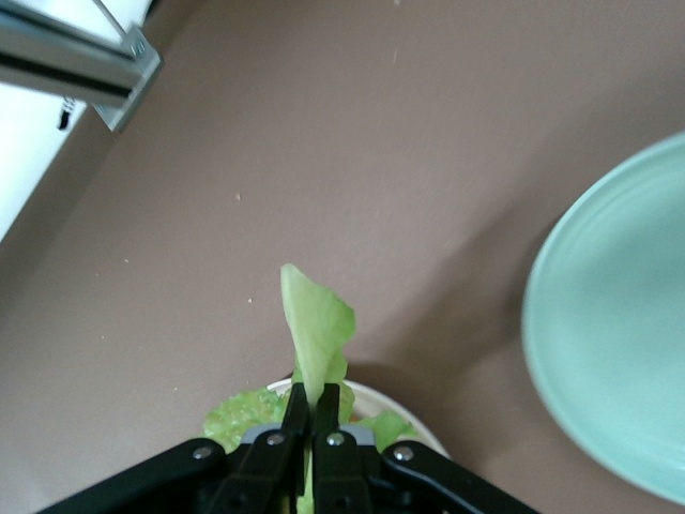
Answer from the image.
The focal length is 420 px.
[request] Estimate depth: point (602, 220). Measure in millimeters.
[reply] 225
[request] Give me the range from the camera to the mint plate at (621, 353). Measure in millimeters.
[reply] 235
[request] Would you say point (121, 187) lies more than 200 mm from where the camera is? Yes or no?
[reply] yes
